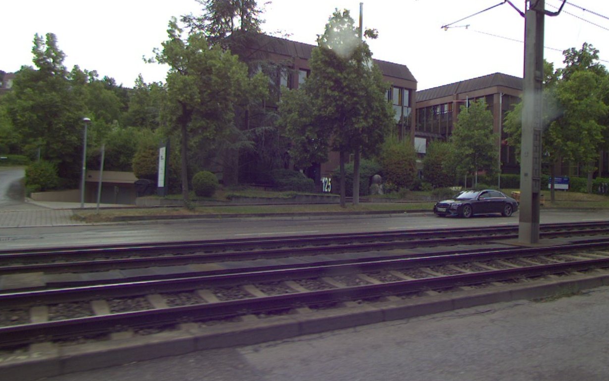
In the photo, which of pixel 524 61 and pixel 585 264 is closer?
pixel 585 264

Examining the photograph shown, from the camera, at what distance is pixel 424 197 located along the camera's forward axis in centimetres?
3379

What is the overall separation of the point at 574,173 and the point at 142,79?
5254 centimetres

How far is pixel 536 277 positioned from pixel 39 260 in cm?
809

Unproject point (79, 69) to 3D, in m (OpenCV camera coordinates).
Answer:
(-15.62, -8.05, 33.71)

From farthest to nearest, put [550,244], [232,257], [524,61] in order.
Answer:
[524,61]
[550,244]
[232,257]

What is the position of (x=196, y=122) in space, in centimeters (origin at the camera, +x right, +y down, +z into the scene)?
(-443, -267, 1993)

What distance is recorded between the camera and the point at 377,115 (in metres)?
24.3

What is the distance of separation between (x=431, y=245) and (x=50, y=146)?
29314mm

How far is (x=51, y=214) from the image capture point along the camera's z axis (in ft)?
65.6

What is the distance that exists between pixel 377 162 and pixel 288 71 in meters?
9.75

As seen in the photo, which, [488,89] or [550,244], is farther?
[488,89]

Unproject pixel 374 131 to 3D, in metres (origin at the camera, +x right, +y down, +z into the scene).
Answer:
(3.51, -2.83, 24.46)

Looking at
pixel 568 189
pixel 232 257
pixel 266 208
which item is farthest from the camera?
pixel 568 189

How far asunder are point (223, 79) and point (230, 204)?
580 centimetres

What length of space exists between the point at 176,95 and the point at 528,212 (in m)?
13.1

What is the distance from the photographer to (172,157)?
92.1ft

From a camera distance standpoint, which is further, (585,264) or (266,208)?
(266,208)

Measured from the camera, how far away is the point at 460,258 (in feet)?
30.2

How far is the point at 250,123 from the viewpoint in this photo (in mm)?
36193

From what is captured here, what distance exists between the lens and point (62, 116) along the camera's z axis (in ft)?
104

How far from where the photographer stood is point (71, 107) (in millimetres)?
32607

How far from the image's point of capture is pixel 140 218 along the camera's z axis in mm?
19583
